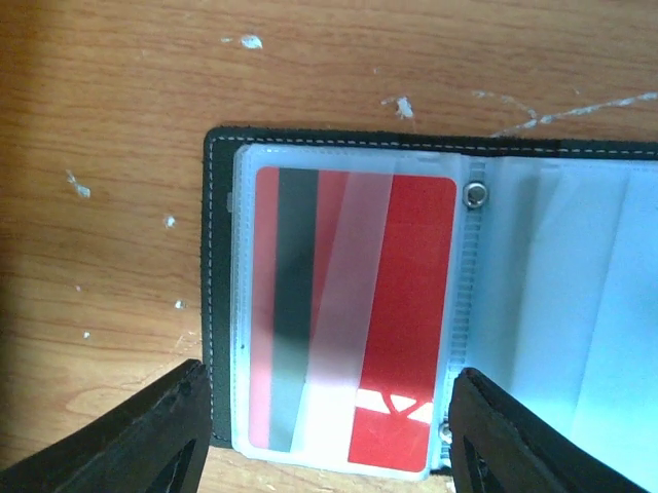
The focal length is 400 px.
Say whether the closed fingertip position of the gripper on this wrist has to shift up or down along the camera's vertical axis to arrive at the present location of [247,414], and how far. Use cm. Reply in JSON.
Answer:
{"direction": "down", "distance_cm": 1.9}

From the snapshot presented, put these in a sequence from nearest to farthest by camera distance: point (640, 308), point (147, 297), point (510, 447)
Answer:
1. point (510, 447)
2. point (640, 308)
3. point (147, 297)

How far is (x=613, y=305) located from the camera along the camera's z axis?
10.4 cm

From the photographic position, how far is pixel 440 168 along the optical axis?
0.105 m

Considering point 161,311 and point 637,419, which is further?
point 161,311

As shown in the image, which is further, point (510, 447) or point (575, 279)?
point (575, 279)

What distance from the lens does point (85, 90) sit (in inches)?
4.97

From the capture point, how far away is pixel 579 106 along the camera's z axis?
10.8 cm

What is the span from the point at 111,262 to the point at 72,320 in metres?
0.027

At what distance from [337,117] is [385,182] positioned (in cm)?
2.7

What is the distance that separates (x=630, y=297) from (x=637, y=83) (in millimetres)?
57

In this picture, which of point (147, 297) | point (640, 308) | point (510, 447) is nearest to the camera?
point (510, 447)

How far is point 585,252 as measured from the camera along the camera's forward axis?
103 mm

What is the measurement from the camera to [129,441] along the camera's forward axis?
60 millimetres

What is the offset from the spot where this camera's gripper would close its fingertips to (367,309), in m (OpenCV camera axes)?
(0.009, -0.015, 0.016)

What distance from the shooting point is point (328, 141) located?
0.374 ft

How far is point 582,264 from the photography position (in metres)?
0.104

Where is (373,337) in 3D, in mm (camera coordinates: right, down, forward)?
(13, 26, 113)

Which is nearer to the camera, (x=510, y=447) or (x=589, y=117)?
(x=510, y=447)

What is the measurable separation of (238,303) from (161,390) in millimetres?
46

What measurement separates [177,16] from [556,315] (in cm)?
13.8

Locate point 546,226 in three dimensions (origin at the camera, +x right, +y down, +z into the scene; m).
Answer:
(0.057, -0.005, 0.104)

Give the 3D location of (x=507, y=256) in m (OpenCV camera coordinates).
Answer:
(0.048, 0.003, 0.107)

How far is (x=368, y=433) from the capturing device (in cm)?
11.7

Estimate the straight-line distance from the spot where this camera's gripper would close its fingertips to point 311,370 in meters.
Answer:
0.022

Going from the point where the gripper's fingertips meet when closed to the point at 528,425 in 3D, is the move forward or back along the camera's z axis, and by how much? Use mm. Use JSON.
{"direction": "back", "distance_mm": 31}

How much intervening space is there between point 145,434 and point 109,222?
8.8cm
